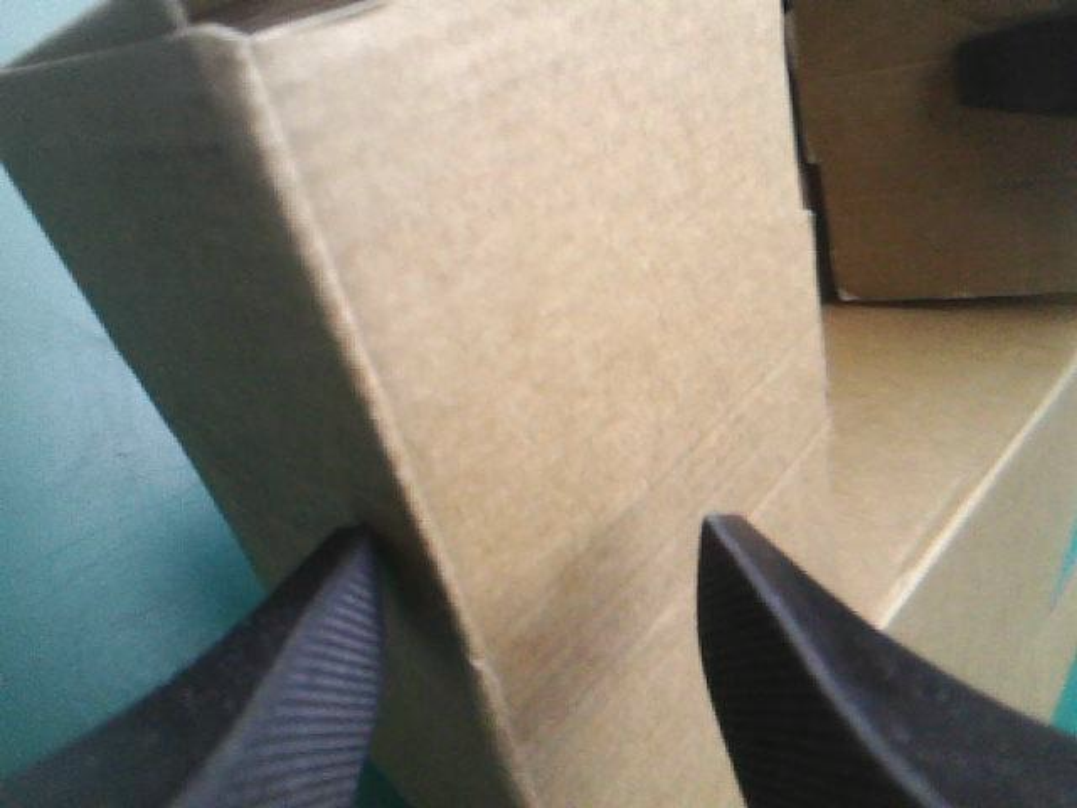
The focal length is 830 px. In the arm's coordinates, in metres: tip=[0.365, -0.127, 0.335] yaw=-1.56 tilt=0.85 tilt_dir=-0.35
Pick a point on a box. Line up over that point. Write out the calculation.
Box: at (556, 337)
Going straight down, the gripper lands at: (536, 584)
Error right in the picture ≈ -0.003 m
Error up in the picture ≈ 0.033 m
Picture right, in the arm's axes = (cos(yaw), sin(yaw)) = (cos(-1.56), sin(-1.56)) = (0.011, -1.000)
Picture up, in the arm's axes = (-sin(yaw), cos(yaw)) = (1.000, 0.011)
Move = error right · picture right + error up · picture up = -0.003 · (0.011, -1.000) + 0.033 · (1.000, 0.011) = (0.033, 0.003) m
New position = tip + move = (0.365, -0.127) + (0.033, 0.003) = (0.398, -0.124) m
Length of the move = √(0.033² + 0.003²) = 0.033 m
Lined up before the move (within 0.02 m)? 0.033 ≥ 0.02, so no
